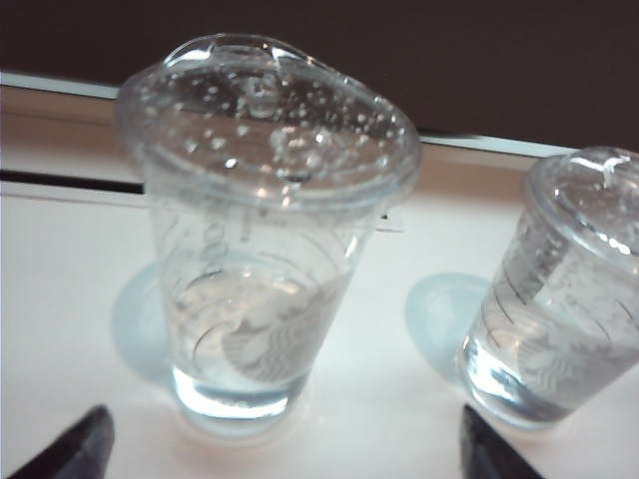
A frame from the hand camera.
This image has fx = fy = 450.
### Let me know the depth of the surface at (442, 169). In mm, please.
467 mm

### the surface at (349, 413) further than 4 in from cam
yes

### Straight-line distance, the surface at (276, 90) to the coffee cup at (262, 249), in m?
0.062 m

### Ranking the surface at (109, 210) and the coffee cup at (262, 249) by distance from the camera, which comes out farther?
the surface at (109, 210)

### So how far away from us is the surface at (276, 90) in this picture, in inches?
6.3 in

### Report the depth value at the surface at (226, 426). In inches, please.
8.5 in

